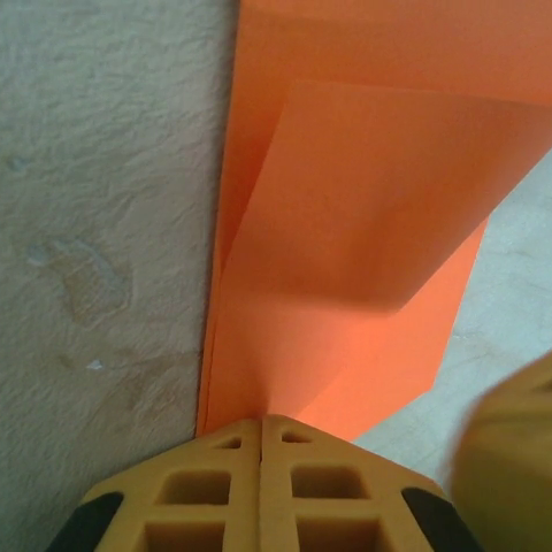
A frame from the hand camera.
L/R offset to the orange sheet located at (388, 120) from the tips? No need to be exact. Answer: right 0.02 meters
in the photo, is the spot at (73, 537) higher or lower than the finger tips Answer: lower
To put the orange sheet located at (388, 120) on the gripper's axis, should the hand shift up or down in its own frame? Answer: up
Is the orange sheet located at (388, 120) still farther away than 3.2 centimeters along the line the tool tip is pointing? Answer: no
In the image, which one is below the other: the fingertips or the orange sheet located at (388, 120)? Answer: the fingertips
